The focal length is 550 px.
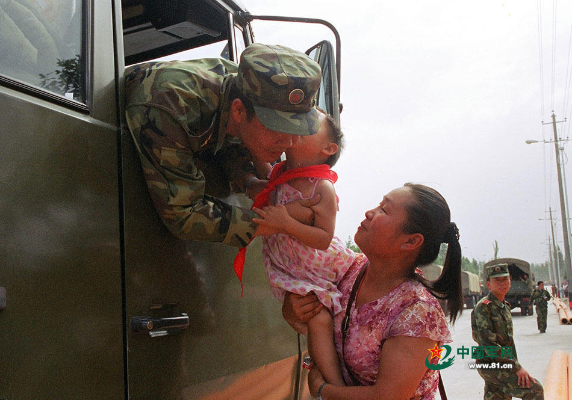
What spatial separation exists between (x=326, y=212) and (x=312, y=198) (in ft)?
0.23

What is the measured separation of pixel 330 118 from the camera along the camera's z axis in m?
2.12

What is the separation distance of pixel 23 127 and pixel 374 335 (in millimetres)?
1121

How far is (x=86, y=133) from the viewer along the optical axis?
1406mm

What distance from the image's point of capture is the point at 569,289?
19.8 metres

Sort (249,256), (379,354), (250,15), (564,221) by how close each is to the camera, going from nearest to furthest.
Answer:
(379,354) < (249,256) < (250,15) < (564,221)

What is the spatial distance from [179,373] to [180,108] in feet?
2.52

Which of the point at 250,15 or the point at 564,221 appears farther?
the point at 564,221

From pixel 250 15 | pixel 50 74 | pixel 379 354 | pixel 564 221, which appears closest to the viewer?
pixel 50 74

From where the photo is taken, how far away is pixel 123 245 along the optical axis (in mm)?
1460

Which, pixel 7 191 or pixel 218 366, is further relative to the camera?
pixel 218 366

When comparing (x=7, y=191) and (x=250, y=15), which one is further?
(x=250, y=15)

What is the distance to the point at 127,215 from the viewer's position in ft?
4.88

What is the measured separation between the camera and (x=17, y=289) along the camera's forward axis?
1145mm

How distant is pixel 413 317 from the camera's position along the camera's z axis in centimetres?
160

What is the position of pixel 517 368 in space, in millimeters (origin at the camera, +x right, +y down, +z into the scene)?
(1889, 1375, 4496)

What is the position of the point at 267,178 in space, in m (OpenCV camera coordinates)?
(-0.07, -0.08, 2.17)

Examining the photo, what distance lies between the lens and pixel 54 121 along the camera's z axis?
1310mm

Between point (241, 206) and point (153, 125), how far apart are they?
62cm

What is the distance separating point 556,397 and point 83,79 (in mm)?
6608

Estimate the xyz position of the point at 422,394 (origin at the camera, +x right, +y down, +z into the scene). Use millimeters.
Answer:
(412, 588, 1667)

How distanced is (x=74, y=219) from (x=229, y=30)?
1.36m

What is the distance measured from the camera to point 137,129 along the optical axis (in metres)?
1.55
